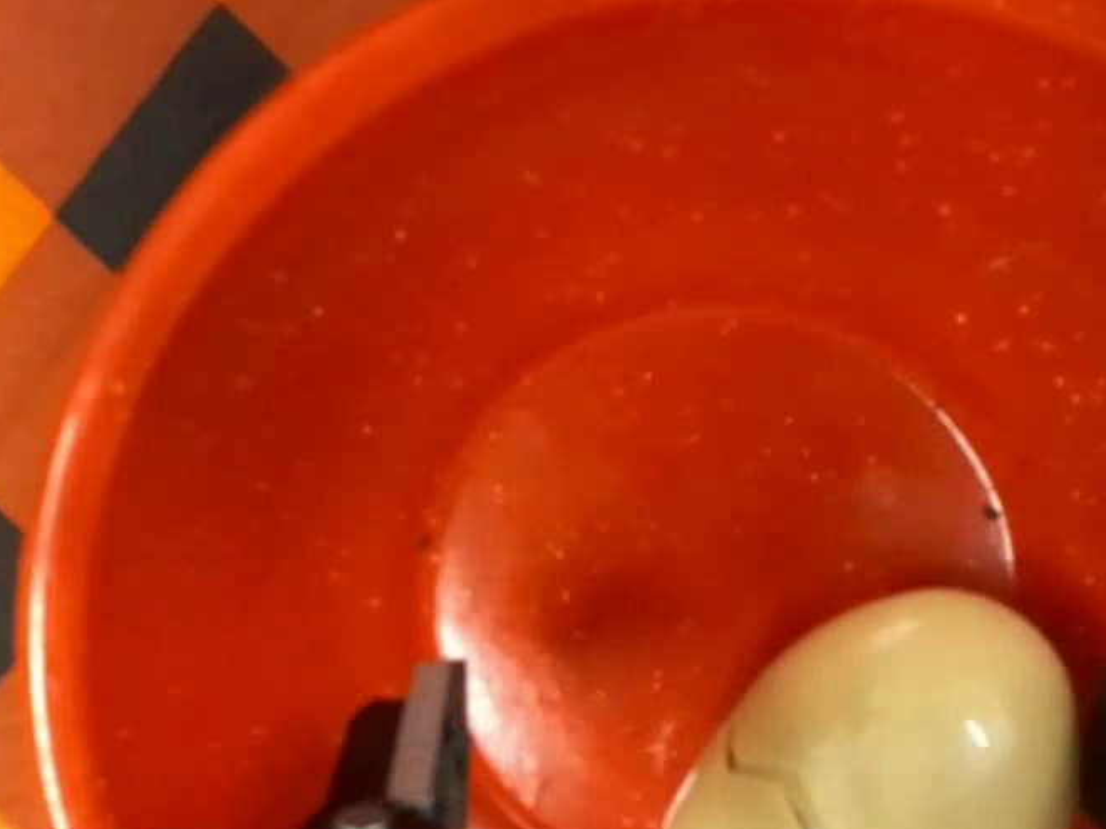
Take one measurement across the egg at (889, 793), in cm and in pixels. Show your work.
Real size ~ 5.1 cm
Edges: (676, 799), (1074, 789)
Size in the image = sqrt((1074 - 676)**2 + (799 - 789)**2) = 398 px
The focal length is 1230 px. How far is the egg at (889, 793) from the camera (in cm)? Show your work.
Distance = focal length * real size / size in the image = 1230 * 5.1 / 398 = 15.8 cm
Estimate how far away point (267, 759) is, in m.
0.172
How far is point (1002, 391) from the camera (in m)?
0.167
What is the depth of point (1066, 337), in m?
0.155
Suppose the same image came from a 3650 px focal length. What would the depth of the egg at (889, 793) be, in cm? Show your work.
Distance = focal length * real size / size in the image = 3650 * 5.1 / 398 = 46.8 cm
